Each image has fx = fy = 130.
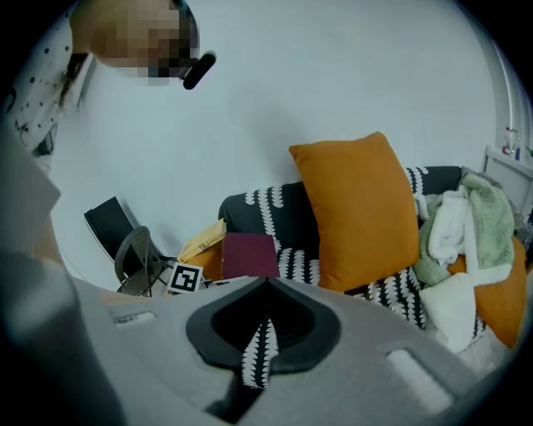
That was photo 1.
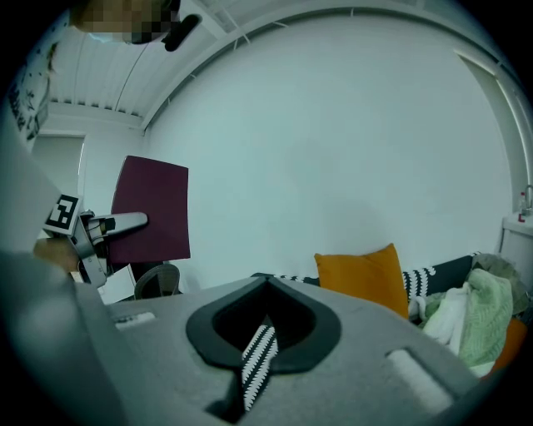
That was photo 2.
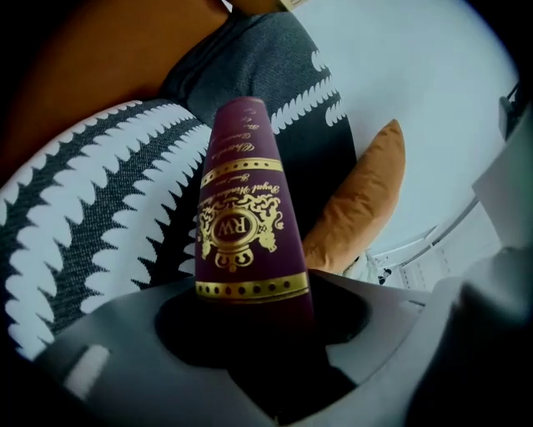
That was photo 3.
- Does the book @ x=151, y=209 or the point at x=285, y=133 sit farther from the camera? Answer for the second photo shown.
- the point at x=285, y=133
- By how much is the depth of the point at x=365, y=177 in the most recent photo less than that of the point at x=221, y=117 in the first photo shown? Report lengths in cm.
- 18.4 centimeters
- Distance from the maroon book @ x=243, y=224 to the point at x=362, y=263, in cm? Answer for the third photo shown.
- 72.3 centimeters
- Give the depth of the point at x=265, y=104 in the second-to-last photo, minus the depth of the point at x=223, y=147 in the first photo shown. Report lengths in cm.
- 10.1 centimeters
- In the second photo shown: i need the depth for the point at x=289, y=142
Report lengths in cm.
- 59.7 centimeters
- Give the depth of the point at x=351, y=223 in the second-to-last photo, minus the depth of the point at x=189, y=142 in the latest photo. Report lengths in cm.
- 35.0 centimeters
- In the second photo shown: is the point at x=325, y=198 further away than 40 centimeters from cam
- yes
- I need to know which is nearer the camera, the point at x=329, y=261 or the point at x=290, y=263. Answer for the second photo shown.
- the point at x=329, y=261
